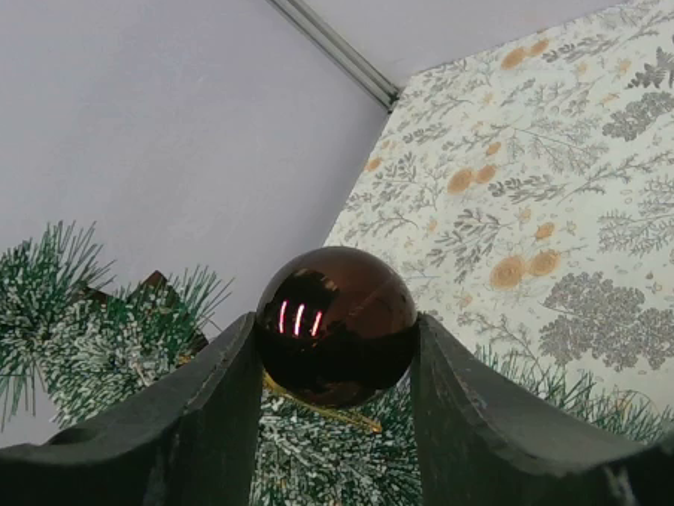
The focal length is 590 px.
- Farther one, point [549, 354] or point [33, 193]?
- Point [33, 193]
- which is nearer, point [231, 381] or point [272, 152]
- Point [231, 381]
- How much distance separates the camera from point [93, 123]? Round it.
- Around 0.80 m
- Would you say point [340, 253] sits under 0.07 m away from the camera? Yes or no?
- No
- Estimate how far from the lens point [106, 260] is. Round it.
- Around 0.82 m
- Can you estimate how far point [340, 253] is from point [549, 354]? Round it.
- Around 0.42 m
